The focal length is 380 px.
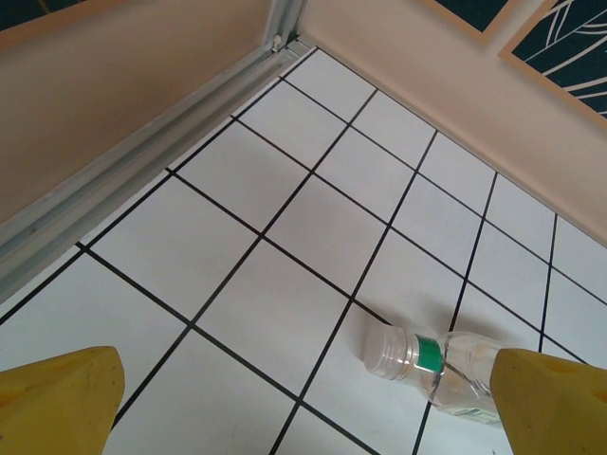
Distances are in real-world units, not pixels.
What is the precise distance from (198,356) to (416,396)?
0.602 feet

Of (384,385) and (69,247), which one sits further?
(384,385)

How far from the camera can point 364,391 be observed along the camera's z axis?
301mm

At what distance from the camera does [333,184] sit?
0.401 m

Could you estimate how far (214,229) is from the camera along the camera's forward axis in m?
0.328

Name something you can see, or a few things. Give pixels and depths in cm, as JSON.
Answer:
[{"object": "aluminium rail", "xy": [143, 156], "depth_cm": 33.7}]

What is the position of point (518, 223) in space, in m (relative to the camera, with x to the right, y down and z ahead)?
(0.275, -0.008, 0.472)

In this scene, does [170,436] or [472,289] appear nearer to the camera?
[170,436]

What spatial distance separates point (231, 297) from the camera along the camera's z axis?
303mm

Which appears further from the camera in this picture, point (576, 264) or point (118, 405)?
point (576, 264)

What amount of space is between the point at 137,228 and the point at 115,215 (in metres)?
0.021

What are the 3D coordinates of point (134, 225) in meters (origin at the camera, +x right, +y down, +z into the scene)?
(-0.137, -0.004, 0.306)

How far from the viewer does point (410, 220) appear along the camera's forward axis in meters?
0.412

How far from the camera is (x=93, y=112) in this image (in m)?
0.305

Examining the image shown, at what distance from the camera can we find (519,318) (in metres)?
0.395

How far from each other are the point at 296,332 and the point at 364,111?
1.001ft

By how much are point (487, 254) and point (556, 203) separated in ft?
0.629

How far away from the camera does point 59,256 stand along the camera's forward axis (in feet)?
0.900
